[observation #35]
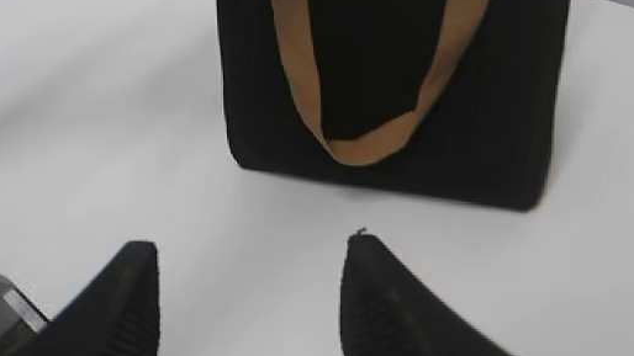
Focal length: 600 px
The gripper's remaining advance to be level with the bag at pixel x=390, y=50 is 279 millimeters.
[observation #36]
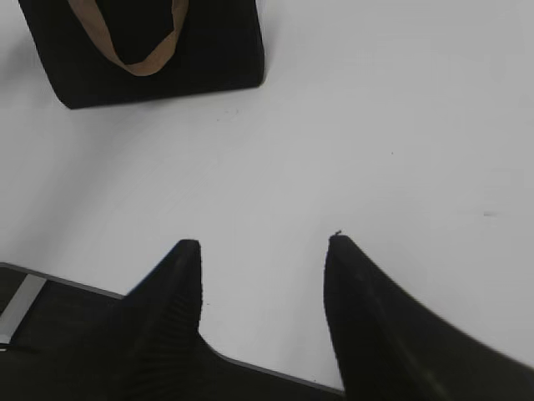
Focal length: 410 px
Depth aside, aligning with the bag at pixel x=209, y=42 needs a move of 48 millimeters to the left and 35 millimeters up.
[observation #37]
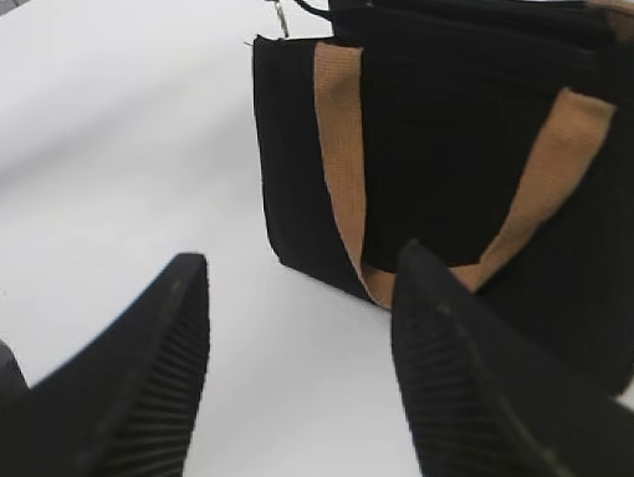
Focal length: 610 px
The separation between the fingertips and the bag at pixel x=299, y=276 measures 301 millimeters.
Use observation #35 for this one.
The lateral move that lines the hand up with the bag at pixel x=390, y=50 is 94 millimeters to the right.
